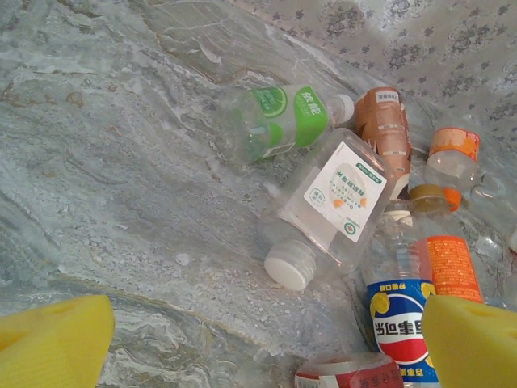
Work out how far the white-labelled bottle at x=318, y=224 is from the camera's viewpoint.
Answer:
25.8 centimetres.
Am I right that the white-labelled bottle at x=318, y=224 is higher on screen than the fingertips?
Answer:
Yes.
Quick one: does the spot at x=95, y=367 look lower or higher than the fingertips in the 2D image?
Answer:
Lower.
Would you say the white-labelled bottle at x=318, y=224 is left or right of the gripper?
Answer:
Right.
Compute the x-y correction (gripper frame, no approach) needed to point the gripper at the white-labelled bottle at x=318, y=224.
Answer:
4.3 centimetres right / 6.1 centimetres down.
